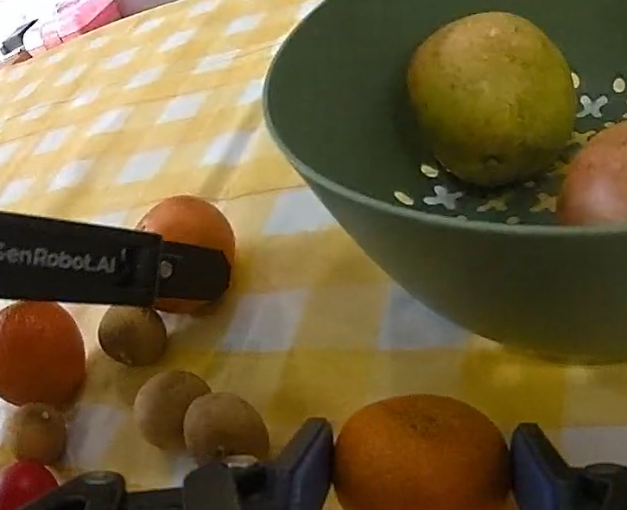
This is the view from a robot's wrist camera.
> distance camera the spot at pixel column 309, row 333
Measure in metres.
0.226
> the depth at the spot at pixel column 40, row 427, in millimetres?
222
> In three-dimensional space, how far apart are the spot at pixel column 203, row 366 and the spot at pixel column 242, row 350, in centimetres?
1.6
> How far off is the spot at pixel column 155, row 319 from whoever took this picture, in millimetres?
242
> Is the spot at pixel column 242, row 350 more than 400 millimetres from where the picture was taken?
no
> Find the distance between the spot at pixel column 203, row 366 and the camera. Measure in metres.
0.234
